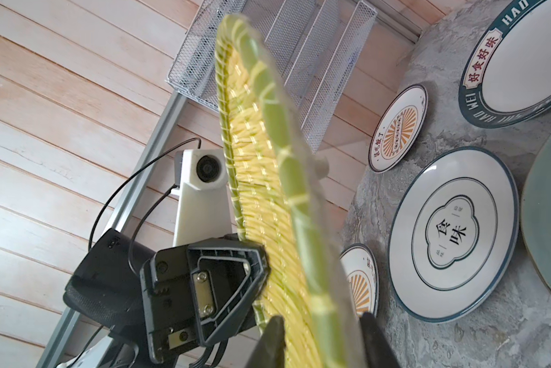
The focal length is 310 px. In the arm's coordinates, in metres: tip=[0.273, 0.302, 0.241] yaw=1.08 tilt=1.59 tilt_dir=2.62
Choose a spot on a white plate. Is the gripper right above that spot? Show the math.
White plate: pixel (455, 221)
Spot straight below the gripper: below the image
Gap right in the image ≈ -0.036 m
Gap up in the image ≈ 0.241 m
Image right, in the arm's axes = (cos(yaw), sin(yaw)) = (cos(1.08), sin(1.08)) = (0.471, 0.882)
Image up, in the arm's axes = (-sin(yaw), cos(yaw)) = (-0.882, 0.471)
Move = gap right · image right + gap up · image up = -0.036 · (0.471, 0.882) + 0.241 · (-0.882, 0.471) = (-0.230, 0.082) m
New position = tip + move = (0.273, 0.302) + (-0.230, 0.082) = (0.043, 0.384) m
Distance to move = √((-0.230)² + 0.082²) = 0.244 m
Lined up (within 0.02 m)? 0.244 ≥ 0.02, so no
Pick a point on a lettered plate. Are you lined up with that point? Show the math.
Lettered plate: pixel (549, 38)
Spot straight below the gripper: below the image
Gap right in the image ≈ 0.183 m
Gap up in the image ≈ 0.312 m
Image right, in the arm's axes = (cos(yaw), sin(yaw)) = (cos(1.08), sin(1.08)) = (0.471, 0.882)
Image up, in the arm's axes = (-sin(yaw), cos(yaw)) = (-0.882, 0.471)
Move = gap right · image right + gap up · image up = 0.183 · (0.471, 0.882) + 0.312 · (-0.882, 0.471) = (-0.189, 0.308) m
New position = tip + move = (0.273, 0.302) + (-0.189, 0.308) = (0.084, 0.610) m
Distance to move = √((-0.189)² + 0.308²) = 0.361 m
Lined up (within 0.02 m)? 0.361 ≥ 0.02, so no
